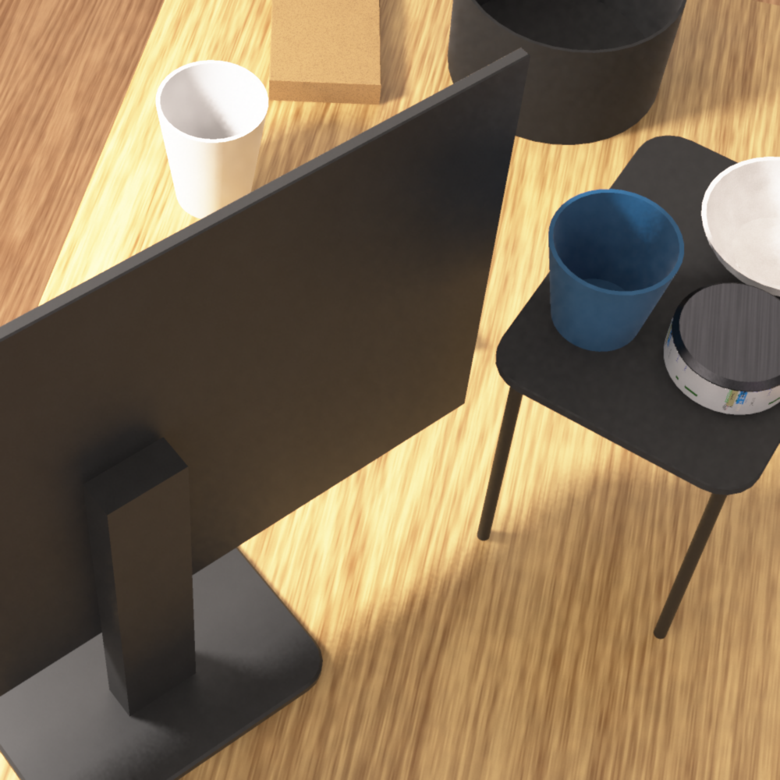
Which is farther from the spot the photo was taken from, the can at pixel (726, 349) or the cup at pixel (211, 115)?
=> The cup
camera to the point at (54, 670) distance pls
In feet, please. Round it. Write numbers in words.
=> Four feet
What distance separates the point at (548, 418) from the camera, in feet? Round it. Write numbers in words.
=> Five feet
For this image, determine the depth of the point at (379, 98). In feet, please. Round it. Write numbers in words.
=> Five feet
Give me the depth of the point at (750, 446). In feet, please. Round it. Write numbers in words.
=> Four feet
